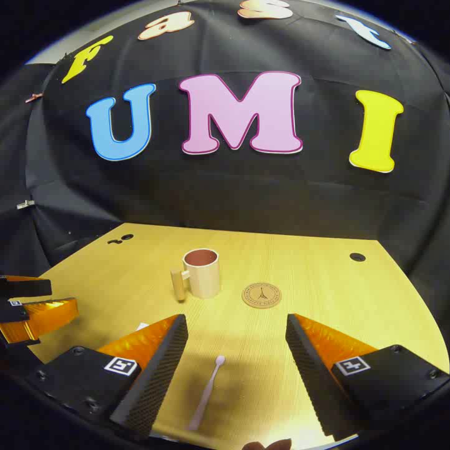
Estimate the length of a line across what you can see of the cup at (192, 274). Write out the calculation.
Physical span ≈ 9.4 cm
Edges: (171, 276), (219, 272)
Span in pixels = √((219 - 171)² + (276 - 272)²) = 48 px
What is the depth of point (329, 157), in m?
0.518
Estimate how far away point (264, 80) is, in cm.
40.7
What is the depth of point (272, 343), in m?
0.291
